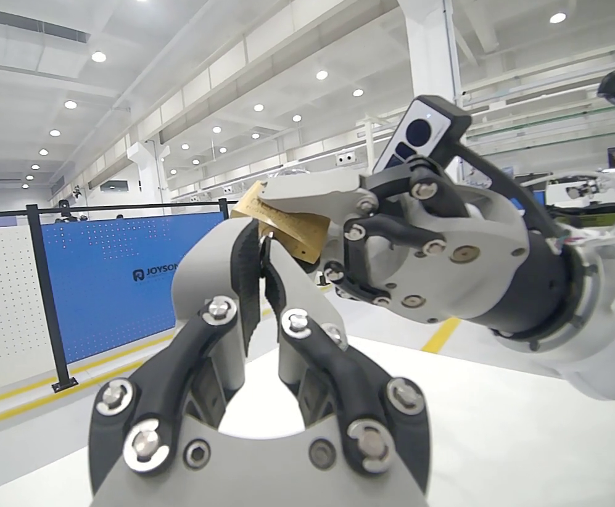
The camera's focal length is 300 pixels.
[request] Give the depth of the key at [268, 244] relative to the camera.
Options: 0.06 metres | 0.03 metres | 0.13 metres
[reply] 0.13 metres
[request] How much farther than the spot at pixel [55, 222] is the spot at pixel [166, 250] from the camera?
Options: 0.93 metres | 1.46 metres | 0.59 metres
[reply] 0.59 metres
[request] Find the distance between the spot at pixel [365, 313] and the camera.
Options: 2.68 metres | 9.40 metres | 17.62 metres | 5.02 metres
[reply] 2.68 metres
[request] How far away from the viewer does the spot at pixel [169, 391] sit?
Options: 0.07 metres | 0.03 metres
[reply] 0.07 metres
